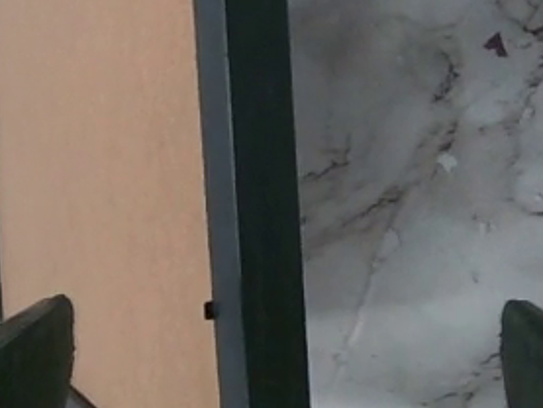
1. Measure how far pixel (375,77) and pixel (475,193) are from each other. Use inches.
2.4
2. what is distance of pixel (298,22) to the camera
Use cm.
32.2
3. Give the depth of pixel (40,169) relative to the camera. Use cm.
29.2
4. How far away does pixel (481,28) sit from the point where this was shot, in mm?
272
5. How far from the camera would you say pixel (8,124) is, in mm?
327
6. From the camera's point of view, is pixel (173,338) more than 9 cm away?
yes
